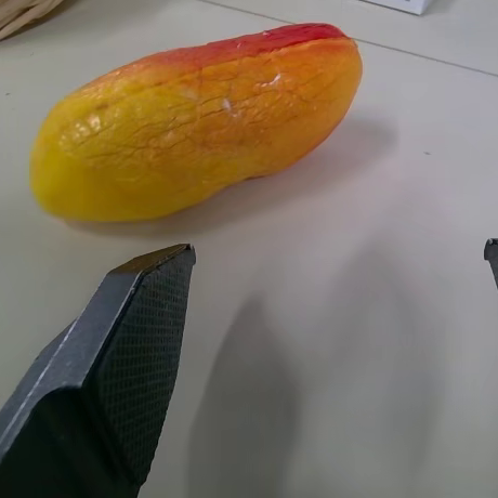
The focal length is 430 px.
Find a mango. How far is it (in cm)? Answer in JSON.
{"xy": [193, 120], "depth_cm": 11.8}
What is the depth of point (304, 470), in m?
0.097
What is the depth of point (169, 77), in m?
0.118
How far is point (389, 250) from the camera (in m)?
0.140
